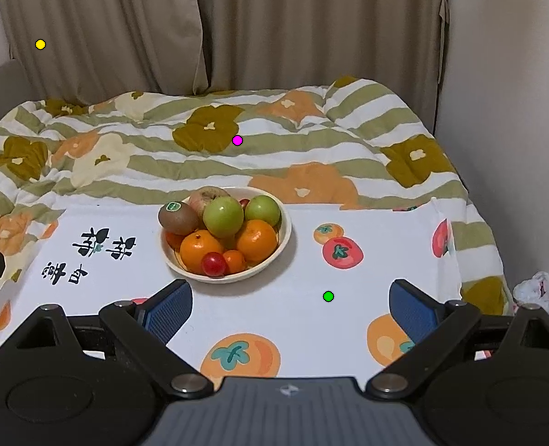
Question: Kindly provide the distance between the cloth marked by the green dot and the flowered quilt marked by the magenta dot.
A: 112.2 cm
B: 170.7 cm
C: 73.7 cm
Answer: C

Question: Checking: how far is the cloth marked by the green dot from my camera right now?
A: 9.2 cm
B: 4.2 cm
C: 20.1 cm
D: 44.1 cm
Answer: D

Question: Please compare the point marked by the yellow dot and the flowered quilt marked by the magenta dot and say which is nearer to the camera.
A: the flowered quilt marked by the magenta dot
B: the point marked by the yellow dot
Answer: A

